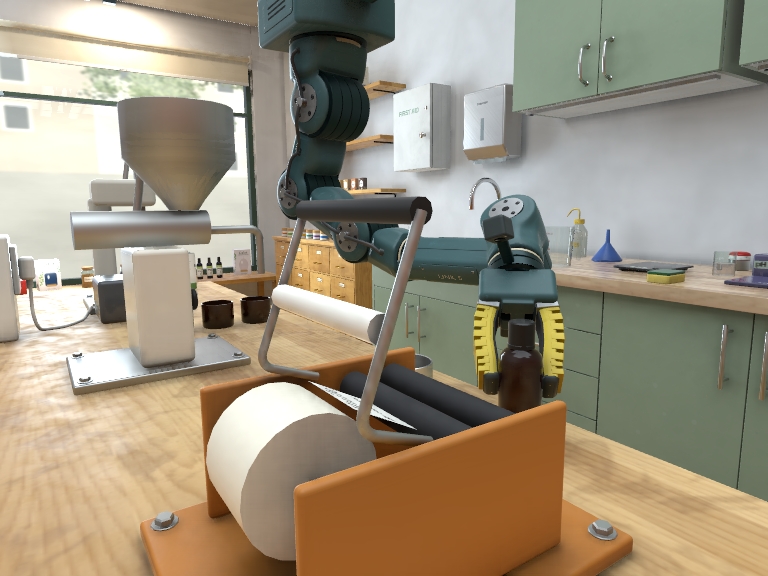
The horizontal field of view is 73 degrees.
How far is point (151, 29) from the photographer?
4140 millimetres

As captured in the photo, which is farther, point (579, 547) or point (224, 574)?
point (579, 547)

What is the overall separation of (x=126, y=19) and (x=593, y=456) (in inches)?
186.93

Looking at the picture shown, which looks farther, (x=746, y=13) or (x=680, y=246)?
(x=680, y=246)

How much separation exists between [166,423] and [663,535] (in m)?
0.459

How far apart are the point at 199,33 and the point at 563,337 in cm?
473.5

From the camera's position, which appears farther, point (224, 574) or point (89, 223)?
point (89, 223)

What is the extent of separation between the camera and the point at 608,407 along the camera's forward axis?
164.9cm

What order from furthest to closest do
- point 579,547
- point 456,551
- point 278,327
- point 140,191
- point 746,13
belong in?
point 746,13, point 278,327, point 140,191, point 579,547, point 456,551

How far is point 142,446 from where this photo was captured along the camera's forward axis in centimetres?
49.1

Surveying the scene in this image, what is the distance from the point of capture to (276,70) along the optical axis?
4740mm

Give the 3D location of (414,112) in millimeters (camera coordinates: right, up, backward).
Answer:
(176, 1015, -3007)

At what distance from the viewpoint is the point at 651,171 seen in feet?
6.716

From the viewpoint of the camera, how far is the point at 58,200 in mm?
7460

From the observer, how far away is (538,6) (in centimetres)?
202.2

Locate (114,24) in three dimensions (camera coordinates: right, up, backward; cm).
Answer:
(-207.2, 202.6, -399.6)

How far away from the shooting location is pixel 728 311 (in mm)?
1334

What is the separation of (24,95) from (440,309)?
3555 millimetres

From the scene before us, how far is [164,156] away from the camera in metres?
0.662

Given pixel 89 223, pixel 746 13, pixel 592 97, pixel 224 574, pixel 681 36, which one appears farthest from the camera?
pixel 592 97

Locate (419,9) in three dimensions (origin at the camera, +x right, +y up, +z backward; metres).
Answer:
(0.213, 1.669, -3.115)

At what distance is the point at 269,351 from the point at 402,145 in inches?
99.49

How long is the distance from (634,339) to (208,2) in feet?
13.252
